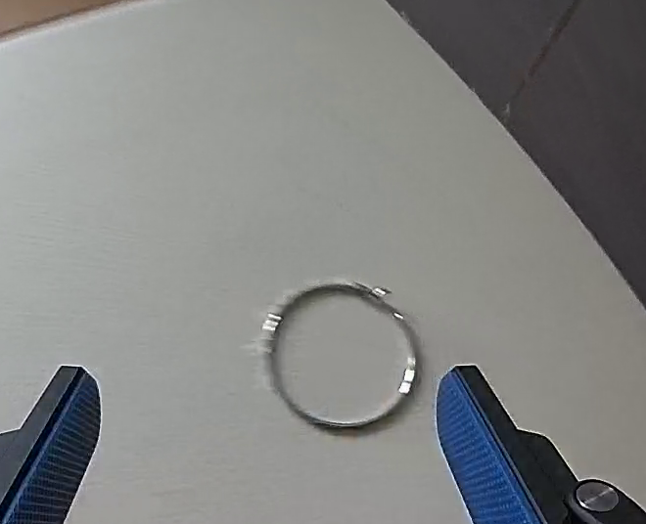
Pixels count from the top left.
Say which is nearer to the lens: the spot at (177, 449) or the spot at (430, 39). The spot at (177, 449)
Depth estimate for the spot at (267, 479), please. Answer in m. 0.168 metres
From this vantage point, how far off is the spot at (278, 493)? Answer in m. 0.167 metres
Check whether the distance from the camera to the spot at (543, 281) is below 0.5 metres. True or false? True
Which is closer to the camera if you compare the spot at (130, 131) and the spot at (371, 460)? The spot at (371, 460)
